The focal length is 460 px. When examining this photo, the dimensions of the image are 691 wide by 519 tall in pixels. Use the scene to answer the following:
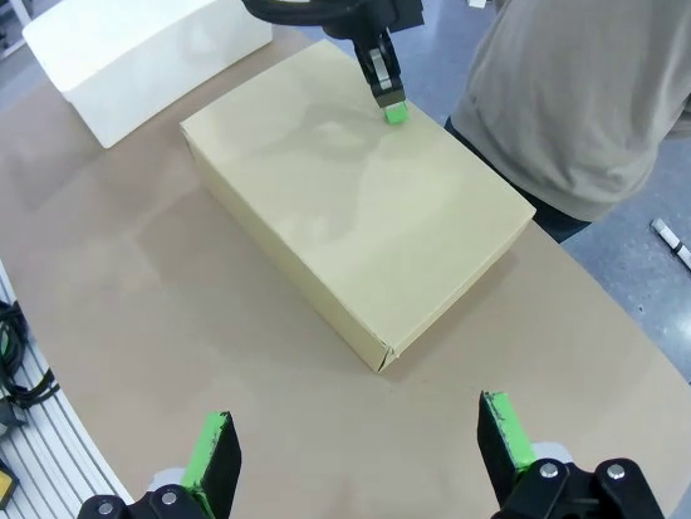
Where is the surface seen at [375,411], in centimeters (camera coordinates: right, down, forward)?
(3.1, 16.4, 47.5)

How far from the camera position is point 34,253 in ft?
1.785

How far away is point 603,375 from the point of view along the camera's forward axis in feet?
1.606

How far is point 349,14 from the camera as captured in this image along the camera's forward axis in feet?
1.080

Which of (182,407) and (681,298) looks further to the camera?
(681,298)

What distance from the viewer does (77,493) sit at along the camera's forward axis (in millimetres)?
534

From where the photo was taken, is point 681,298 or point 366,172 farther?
point 681,298

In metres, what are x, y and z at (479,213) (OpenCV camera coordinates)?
(0.132, -0.046, 0.440)

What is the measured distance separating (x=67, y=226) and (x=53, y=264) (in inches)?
2.27

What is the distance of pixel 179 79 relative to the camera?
0.619m

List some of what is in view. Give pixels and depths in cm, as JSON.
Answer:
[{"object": "box", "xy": [361, 223], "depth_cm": 43.3}]

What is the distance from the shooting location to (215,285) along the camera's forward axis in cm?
53.0

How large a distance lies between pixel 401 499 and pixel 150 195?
0.492 m

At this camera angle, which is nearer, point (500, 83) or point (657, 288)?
point (500, 83)

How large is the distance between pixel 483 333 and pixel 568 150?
303mm

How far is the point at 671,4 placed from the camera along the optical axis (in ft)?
1.206

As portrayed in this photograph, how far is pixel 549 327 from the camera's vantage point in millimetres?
515

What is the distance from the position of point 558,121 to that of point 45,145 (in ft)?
2.587
